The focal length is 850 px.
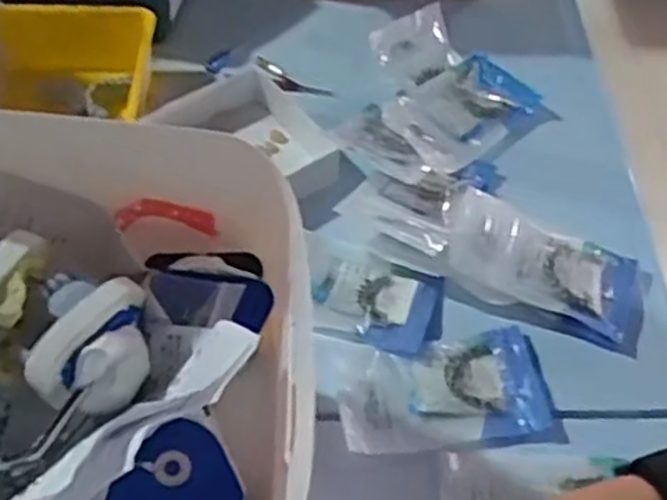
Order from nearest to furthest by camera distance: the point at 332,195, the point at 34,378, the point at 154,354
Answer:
the point at 34,378 < the point at 154,354 < the point at 332,195

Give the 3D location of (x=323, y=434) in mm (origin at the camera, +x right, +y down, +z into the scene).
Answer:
(-7, 123, 565)

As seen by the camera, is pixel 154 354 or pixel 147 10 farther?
pixel 147 10

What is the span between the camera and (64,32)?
74.6cm

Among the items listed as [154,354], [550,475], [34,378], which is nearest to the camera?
[34,378]

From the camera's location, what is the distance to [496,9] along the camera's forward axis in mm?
865

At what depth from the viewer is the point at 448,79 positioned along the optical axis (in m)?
0.744

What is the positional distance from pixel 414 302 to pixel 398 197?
8.5cm

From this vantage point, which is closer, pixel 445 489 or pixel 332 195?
pixel 445 489

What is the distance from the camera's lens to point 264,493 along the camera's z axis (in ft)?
1.376

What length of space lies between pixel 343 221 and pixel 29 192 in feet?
0.925

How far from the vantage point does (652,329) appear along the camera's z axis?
616 mm

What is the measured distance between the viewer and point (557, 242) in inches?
25.30

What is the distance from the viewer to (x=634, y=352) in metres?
0.602

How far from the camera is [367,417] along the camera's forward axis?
0.571 meters

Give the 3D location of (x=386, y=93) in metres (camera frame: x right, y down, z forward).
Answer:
(0.047, -0.139, 0.759)

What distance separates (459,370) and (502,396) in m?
0.034

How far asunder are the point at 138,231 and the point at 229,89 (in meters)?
0.319

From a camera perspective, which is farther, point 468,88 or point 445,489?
point 468,88

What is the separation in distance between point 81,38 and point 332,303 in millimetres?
343

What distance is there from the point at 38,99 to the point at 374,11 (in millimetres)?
326

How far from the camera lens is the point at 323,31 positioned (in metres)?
0.796

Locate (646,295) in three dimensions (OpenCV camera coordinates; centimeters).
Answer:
(23.3, 3.4, 64.2)
